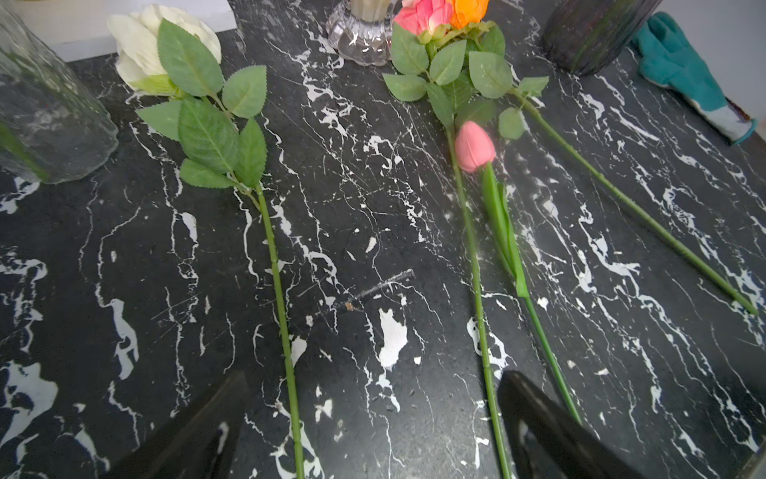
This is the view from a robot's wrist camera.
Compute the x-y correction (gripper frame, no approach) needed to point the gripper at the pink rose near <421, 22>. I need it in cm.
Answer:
Right: 5cm and up: 15cm
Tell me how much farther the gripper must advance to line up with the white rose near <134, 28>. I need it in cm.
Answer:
20cm
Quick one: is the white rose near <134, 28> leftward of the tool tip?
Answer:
Yes
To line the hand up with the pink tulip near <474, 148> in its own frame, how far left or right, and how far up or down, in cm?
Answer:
Right: 10cm and up: 4cm
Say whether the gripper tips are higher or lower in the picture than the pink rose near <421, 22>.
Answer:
Lower
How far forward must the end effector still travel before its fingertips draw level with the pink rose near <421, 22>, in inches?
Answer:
12in
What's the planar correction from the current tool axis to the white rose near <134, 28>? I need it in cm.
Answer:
Left: 19cm and up: 13cm
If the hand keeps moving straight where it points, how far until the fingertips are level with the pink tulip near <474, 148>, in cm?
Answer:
20cm
